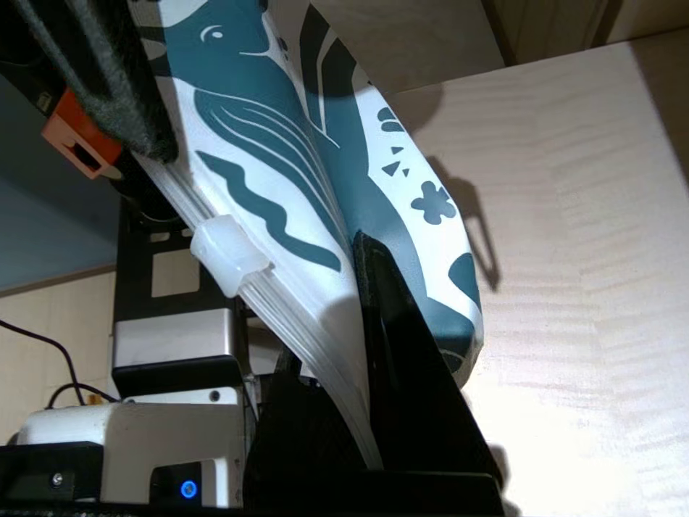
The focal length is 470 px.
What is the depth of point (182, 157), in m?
0.08
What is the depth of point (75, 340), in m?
1.31
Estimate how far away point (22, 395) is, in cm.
131.6
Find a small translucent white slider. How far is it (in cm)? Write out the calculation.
Position in the image: (224, 249)
Edges: (200, 223), (246, 275)
Span in pixels = √((246 - 200)² + (275 - 223)²) = 69 px
True span ≈ 1.1 cm
Depth = focal length · true span / span in pixels = 470 · 1.1 / 69 = 7.5 cm
